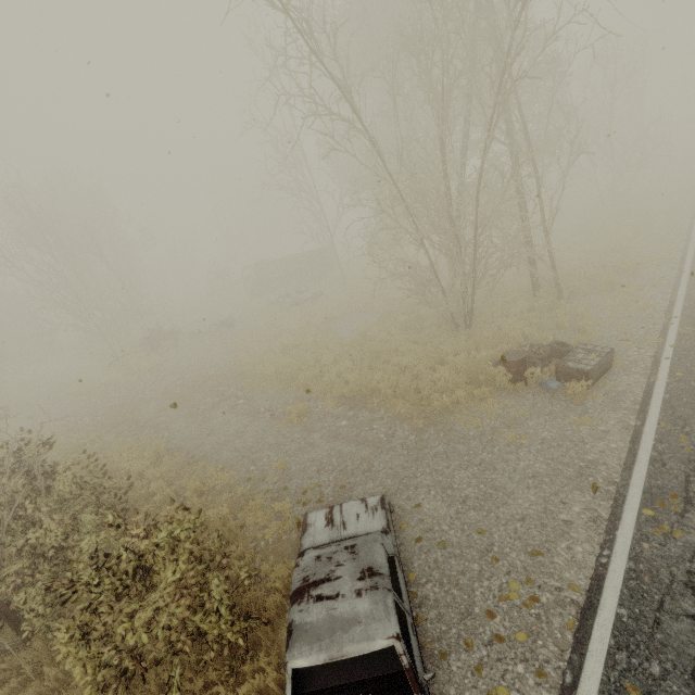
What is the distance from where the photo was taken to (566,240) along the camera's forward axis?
19359mm

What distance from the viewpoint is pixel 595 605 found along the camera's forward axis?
4.48m

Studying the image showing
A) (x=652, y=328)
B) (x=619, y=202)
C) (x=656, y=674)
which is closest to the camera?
(x=656, y=674)

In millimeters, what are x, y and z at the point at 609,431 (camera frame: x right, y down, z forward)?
(5315, 1706, 7043)

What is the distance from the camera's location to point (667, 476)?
572cm

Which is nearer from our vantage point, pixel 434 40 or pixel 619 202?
pixel 434 40

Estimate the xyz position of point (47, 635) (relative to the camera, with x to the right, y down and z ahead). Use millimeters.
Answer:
(-5059, 4858, 5855)

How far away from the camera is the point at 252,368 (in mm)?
14578

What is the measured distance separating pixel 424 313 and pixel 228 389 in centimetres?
888

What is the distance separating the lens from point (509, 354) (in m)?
9.11

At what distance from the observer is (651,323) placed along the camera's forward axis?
10156mm

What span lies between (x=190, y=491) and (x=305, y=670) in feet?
18.5

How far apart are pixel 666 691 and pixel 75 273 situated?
28825 mm

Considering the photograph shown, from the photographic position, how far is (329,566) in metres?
4.78

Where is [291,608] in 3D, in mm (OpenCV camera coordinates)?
(-714, 3335, 4438)

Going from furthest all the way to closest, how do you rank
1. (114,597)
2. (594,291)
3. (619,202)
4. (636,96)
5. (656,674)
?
(636,96) > (619,202) > (594,291) > (114,597) > (656,674)

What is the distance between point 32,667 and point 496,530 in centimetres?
826

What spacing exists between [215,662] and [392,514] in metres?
3.61

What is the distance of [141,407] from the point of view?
15.4 meters

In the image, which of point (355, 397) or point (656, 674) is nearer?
point (656, 674)

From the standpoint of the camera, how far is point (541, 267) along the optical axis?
17.5 meters

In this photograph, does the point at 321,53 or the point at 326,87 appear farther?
the point at 326,87
